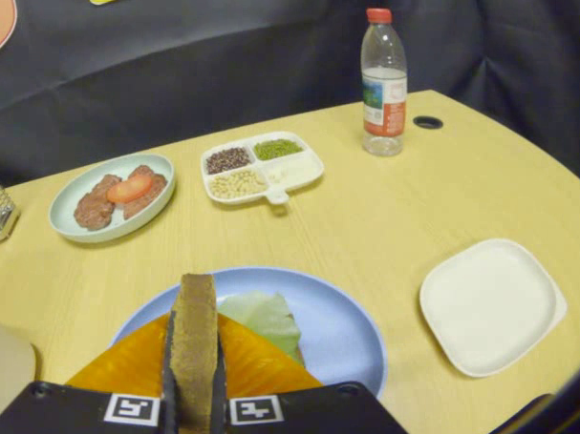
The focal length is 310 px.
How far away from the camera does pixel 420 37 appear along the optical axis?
2.200 ft

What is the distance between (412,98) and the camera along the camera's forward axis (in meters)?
0.615

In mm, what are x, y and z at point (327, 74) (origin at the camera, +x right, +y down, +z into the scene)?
(112, -390, 682)

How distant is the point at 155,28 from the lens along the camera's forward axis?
485mm

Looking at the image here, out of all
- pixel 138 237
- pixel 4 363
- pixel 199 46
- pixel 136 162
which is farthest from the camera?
pixel 199 46

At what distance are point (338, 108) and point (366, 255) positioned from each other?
0.424m

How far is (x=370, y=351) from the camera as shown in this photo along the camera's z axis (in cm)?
20.1

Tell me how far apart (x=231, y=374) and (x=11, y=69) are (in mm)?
786

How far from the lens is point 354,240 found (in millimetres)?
318

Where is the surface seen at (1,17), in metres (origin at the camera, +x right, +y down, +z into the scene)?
(-0.601, -0.508, 0.293)

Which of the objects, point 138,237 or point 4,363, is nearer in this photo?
point 4,363

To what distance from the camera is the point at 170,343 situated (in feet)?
0.334

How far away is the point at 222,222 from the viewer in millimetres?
359

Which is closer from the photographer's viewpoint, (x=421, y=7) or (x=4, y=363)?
(x=4, y=363)

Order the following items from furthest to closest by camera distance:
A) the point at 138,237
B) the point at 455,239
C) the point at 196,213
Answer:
the point at 196,213 → the point at 138,237 → the point at 455,239

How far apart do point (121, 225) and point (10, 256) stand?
211 millimetres

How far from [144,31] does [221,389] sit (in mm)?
704

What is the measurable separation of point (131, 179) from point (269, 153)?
0.214 meters

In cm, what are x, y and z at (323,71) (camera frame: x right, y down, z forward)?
(10.3, -39.7, 67.2)

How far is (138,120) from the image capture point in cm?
60.1

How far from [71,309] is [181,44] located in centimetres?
61.1

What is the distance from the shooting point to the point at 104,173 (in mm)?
442

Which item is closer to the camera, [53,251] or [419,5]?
[53,251]
